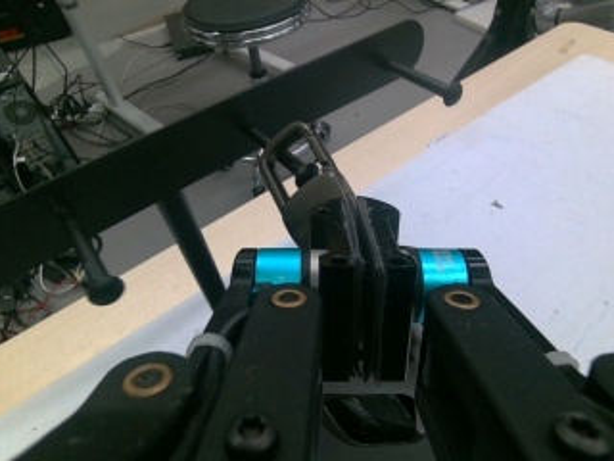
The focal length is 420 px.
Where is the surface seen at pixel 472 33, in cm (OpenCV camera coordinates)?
(74.7, -88.5, 184.9)

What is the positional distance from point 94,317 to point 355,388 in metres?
0.320

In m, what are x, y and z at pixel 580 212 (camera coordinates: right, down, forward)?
(0.228, -0.015, 0.341)

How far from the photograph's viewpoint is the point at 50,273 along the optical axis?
1.220m

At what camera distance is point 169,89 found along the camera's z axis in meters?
1.788

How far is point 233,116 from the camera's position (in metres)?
0.150

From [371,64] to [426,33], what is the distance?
1.974m

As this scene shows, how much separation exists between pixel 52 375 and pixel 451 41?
1.968m

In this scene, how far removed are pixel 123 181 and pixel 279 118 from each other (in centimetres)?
6.2

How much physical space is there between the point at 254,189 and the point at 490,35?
870 mm

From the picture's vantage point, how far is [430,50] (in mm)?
1787

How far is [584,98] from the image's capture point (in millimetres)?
439

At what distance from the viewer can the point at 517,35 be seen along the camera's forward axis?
3.987 feet

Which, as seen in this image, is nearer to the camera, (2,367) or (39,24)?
(2,367)

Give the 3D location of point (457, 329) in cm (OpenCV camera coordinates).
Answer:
(2.4, 1.6, 6.6)

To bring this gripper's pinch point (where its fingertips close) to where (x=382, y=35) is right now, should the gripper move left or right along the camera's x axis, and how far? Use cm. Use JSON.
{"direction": "right", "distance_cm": 1.9}

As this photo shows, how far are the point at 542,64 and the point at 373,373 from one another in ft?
1.887

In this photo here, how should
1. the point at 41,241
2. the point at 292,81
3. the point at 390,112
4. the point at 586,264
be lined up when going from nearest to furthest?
the point at 41,241 → the point at 292,81 → the point at 586,264 → the point at 390,112

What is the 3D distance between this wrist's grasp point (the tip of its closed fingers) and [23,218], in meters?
0.100

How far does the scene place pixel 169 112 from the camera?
65.91 inches

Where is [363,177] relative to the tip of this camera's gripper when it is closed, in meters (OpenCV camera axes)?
(0.045, -0.060, 0.304)

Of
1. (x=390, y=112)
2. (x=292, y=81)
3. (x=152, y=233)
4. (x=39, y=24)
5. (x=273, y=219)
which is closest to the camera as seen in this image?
(x=292, y=81)

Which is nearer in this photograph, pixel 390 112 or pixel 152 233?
pixel 152 233

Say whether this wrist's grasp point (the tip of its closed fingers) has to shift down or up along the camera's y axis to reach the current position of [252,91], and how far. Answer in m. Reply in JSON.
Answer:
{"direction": "up", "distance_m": 0.057}

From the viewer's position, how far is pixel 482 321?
0.220 ft

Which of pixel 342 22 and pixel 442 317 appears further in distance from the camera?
pixel 342 22

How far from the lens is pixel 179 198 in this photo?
168mm
